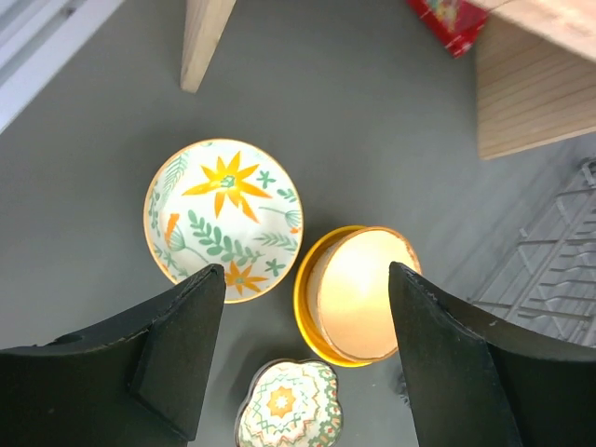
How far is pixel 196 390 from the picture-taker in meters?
0.113

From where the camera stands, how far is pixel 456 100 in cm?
47.7

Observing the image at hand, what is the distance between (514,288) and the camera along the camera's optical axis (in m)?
0.493

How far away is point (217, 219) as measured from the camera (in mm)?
308

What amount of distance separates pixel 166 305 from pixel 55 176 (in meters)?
0.244

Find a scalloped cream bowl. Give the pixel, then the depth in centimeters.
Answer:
(286, 413), 33.3 centimeters

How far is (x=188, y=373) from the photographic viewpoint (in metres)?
0.106

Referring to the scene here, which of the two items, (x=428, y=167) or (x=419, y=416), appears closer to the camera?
(x=419, y=416)

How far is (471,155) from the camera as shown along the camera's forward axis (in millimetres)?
479

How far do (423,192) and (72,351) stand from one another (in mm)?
423

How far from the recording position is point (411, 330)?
0.116m

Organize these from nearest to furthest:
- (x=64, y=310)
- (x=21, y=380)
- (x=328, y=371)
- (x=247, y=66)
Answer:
1. (x=21, y=380)
2. (x=64, y=310)
3. (x=328, y=371)
4. (x=247, y=66)

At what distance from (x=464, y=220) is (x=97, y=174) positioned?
411 millimetres

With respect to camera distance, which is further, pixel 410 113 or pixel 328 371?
pixel 410 113

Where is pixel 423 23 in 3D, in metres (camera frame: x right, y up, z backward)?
(0.155, 0.257, -0.462)

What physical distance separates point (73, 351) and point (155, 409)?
0.032m

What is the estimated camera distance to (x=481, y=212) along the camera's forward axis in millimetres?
478

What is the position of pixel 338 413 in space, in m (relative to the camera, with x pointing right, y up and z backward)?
(0.032, -0.169, -0.323)
